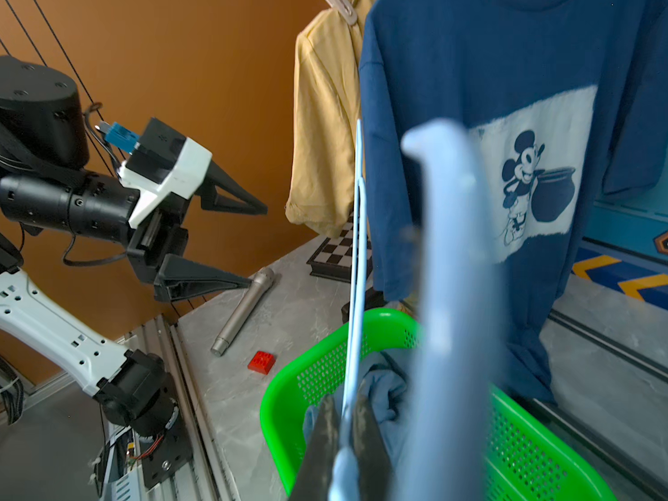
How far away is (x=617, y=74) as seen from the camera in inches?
13.39

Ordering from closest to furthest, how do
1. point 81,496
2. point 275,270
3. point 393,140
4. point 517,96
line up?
point 393,140 → point 517,96 → point 81,496 → point 275,270

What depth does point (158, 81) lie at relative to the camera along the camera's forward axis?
636mm

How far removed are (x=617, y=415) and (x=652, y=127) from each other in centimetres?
36.1

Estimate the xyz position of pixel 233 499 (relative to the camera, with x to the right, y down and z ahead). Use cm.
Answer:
(-14.4, 33.7, 45.6)

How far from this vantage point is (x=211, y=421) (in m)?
0.551

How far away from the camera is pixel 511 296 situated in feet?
1.497

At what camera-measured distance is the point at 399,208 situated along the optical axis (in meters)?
0.288

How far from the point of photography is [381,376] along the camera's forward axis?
42.7 centimetres

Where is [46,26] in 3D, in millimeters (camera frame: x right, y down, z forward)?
(-494, -361, 527)

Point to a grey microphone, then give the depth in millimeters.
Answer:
(246, 310), 718 millimeters

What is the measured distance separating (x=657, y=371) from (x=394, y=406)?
378 millimetres

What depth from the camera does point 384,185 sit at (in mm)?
275

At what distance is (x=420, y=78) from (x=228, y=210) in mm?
238

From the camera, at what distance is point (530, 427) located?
1.098 ft

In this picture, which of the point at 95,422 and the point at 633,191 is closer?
the point at 633,191

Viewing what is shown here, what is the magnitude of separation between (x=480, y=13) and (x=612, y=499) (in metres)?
0.436

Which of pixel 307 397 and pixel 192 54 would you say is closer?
pixel 307 397
